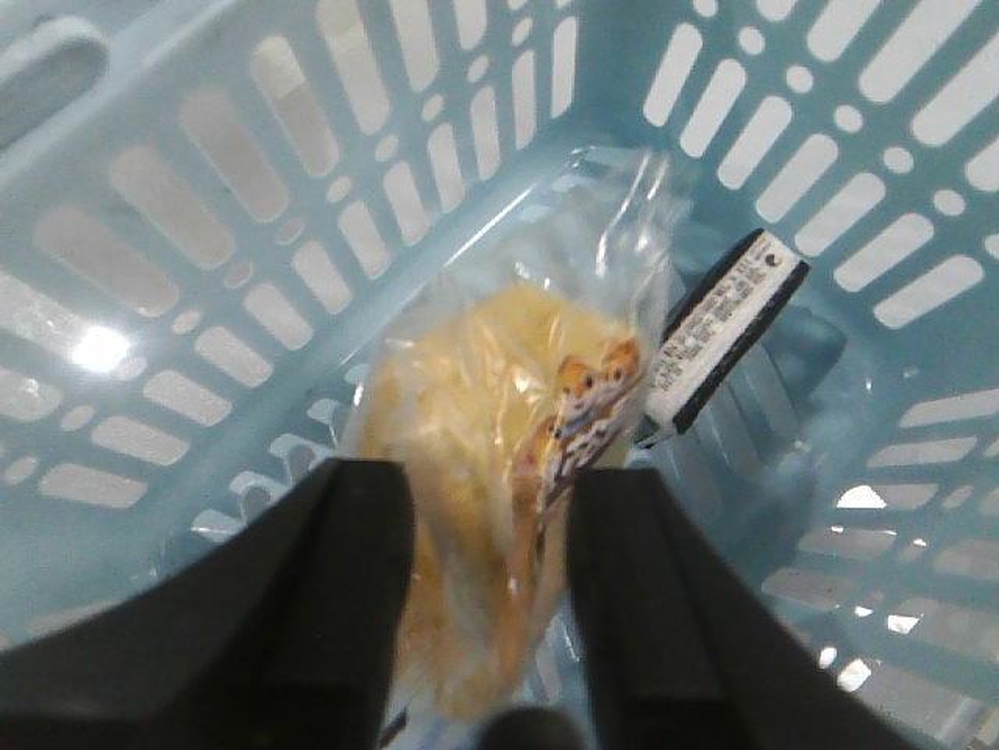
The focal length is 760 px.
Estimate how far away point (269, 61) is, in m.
0.17
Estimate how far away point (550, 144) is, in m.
0.31
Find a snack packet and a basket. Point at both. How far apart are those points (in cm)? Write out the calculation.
Snack packet: pixel (504, 382), depth ~ 15.3 cm
Basket: pixel (234, 178), depth ~ 18.8 cm
Difference across the image ~ 8.1 cm
Depth difference = 18.8 - 15.3 = 3.5 cm
Total distance = sqrt(difference across the image**2 + depth difference**2) = sqrt(8.1**2 + 3.5**2) = 8.8 cm
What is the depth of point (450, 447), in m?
0.14
